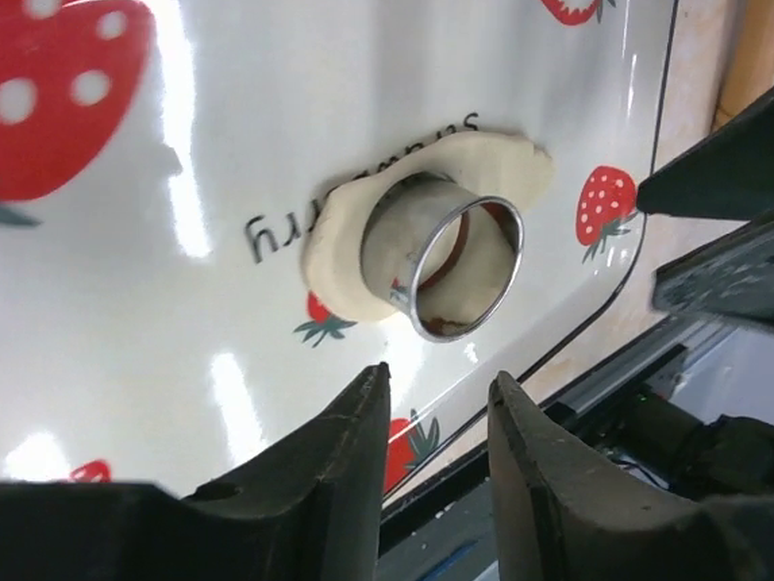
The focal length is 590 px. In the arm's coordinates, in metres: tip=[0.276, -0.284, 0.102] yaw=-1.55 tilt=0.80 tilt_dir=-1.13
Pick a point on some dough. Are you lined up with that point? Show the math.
Dough: at (497, 164)
Going straight down, the gripper lands at: (264, 267)
Error right in the image ≈ 0.110 m
Error up in the image ≈ 0.013 m
Image right, in the arm's axes = (cos(yaw), sin(yaw)) = (cos(-1.55), sin(-1.55)) = (0.021, -1.000)
Image up, in the arm's axes = (-sin(yaw), cos(yaw)) = (1.000, 0.021)
Move = error right × image right + error up × image up = 0.110 × (0.021, -1.000) + 0.013 × (1.000, 0.021) = (0.015, -0.110) m
Goal = tip + move = (0.276, -0.284) + (0.015, -0.110) = (0.291, -0.394) m
Distance to move = √(0.015² + (-0.110)²) = 0.111 m
Lined up (within 0.02 m)? 0.111 ≥ 0.02, so no
